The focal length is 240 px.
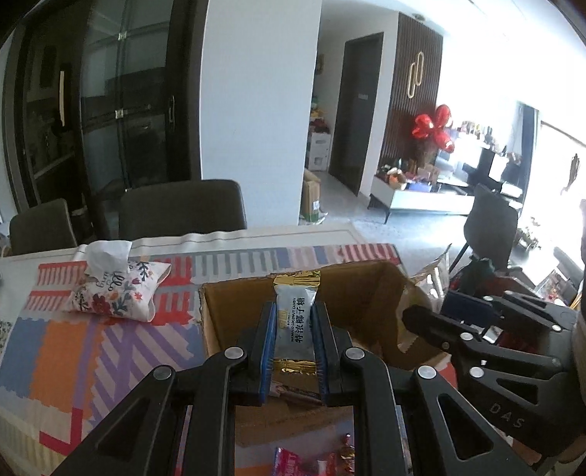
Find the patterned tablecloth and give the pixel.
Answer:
[65,357]

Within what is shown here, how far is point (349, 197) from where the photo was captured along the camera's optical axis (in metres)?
2.796

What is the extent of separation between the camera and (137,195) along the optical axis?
542mm

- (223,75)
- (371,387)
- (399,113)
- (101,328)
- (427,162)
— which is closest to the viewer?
(371,387)

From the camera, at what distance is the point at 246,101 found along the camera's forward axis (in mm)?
1062

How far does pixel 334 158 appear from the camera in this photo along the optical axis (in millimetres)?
3393

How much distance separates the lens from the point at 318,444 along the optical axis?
8.10 inches

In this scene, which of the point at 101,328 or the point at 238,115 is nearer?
the point at 101,328

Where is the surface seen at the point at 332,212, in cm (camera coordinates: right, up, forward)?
(41.1, 26.8, 242.0)

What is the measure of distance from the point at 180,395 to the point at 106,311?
377 millimetres

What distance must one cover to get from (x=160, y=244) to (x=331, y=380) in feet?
1.825

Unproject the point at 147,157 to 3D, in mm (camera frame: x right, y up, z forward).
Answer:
(-858, 483, 1152)

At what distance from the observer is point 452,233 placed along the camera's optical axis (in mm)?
2291

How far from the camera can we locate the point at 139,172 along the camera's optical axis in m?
1.186

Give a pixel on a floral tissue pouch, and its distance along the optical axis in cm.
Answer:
(115, 291), 30.8 cm

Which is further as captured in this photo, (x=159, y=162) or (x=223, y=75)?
(x=159, y=162)

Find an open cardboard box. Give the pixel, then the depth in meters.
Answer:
(227,318), 0.256 meters

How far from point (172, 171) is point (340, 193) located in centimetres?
210.0

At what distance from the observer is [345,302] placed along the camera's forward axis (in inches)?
12.08

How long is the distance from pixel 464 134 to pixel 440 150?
0.632 m
